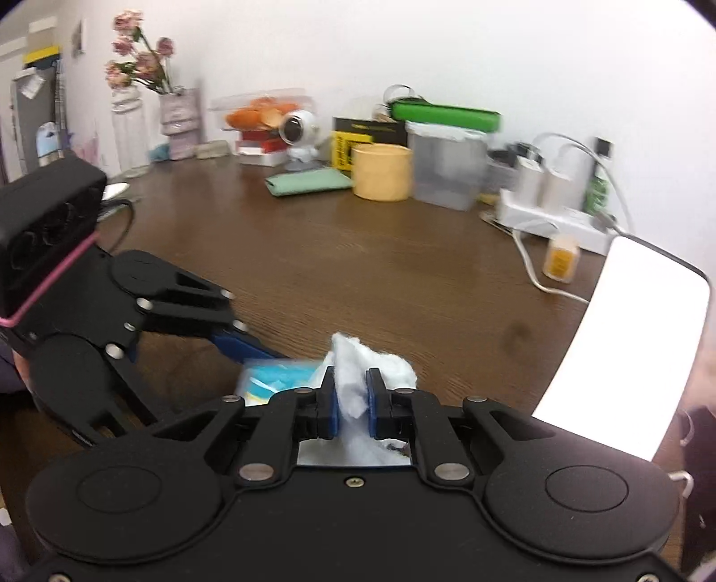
### depth from camera for the cotton wad at (358,376)
12.8 cm

### What's the z-distance of the box at (278,378) from the camera?
19.0 cm

### From this vantage point, how far off is the spot at pixel (235,493)?
4.9 cm

### From where this photo was taken, how far away is the spot at pixel (336,236)?
42.3 cm

### How much distance separates the camera from the spot at pixel (583,408)?
13.4 cm

### Say how far the box at (278,378) is from the cotton wad at (358,376).
8.0 cm

